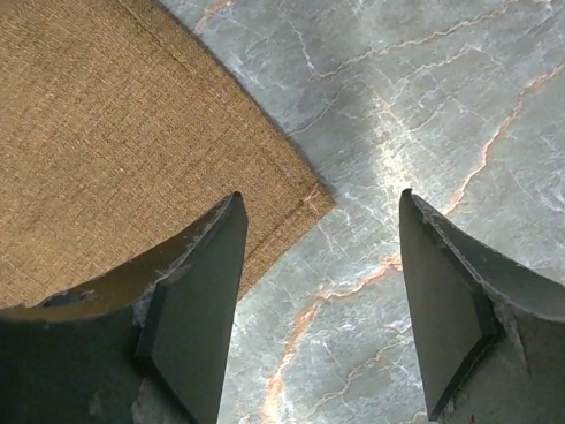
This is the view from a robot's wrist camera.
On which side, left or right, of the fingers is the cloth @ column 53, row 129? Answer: My answer: left.
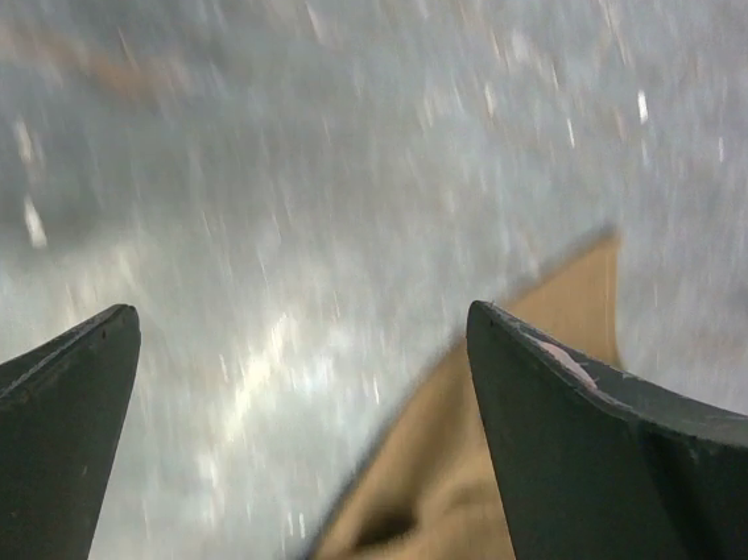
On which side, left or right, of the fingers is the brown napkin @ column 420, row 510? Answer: My answer: right.
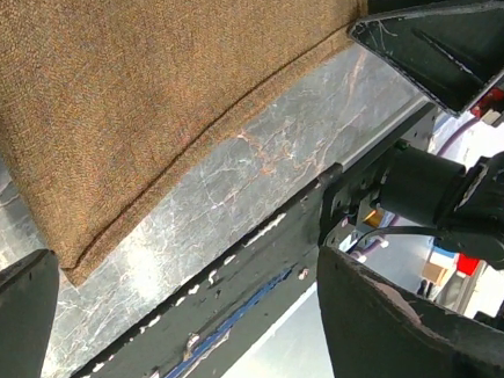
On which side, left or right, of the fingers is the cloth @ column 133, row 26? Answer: My answer: left.
